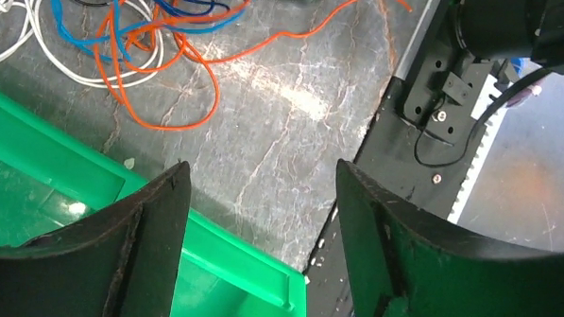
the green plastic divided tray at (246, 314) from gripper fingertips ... 15.5 cm
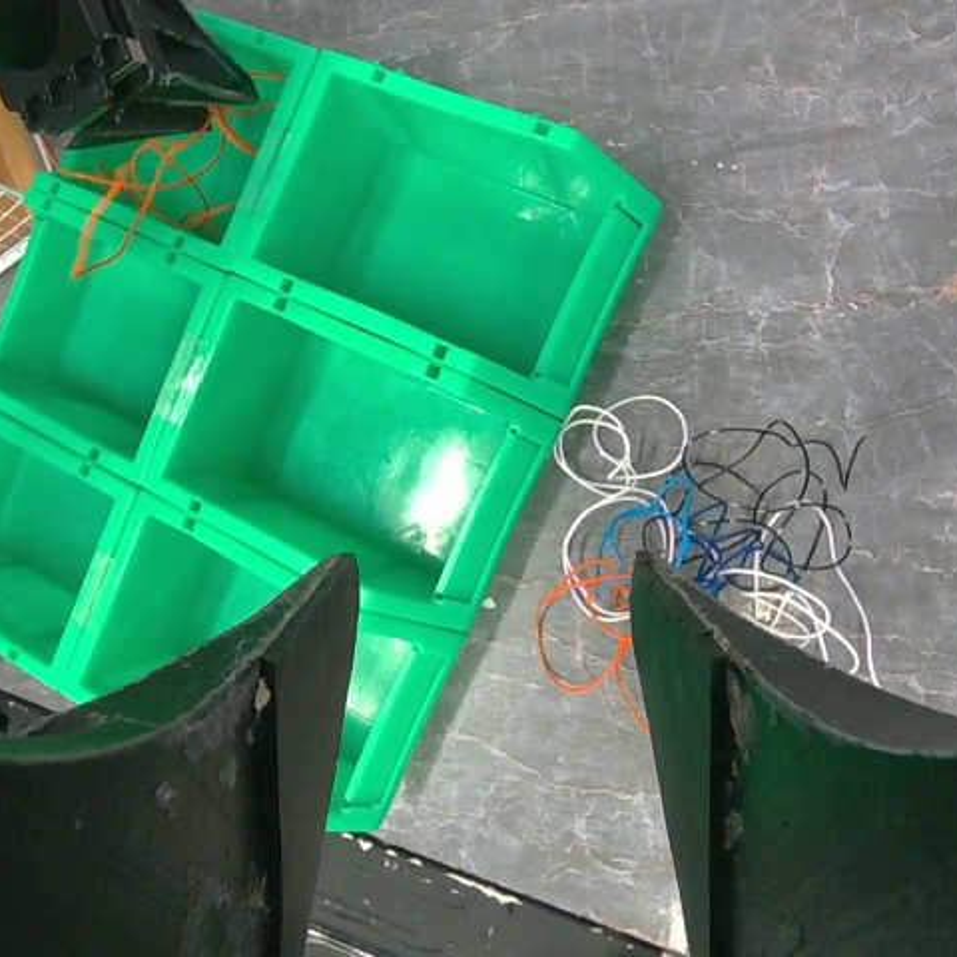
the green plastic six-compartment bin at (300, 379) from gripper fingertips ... 34.7 cm
